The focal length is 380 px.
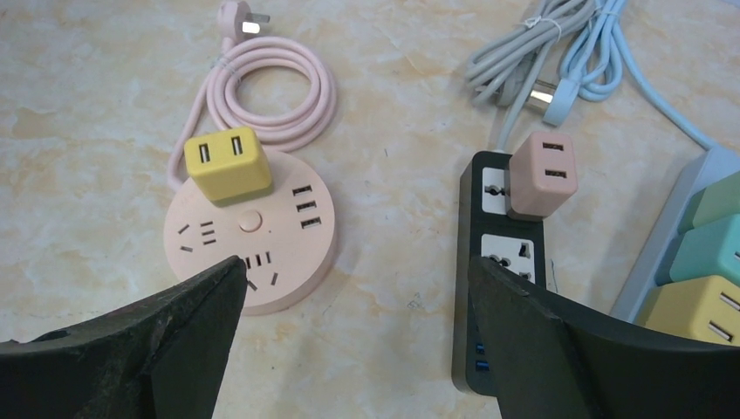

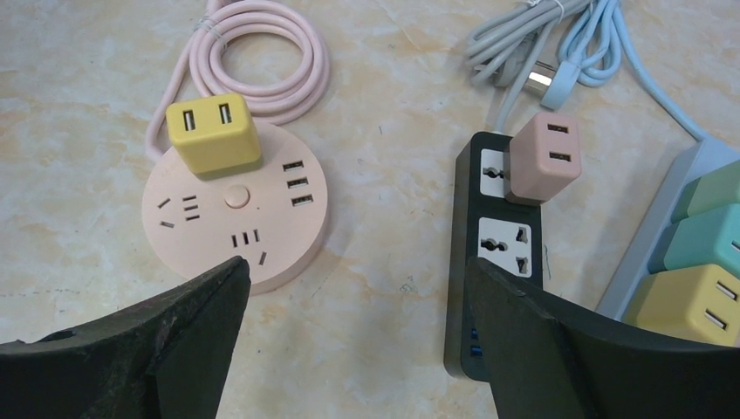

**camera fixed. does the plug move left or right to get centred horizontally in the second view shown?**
right

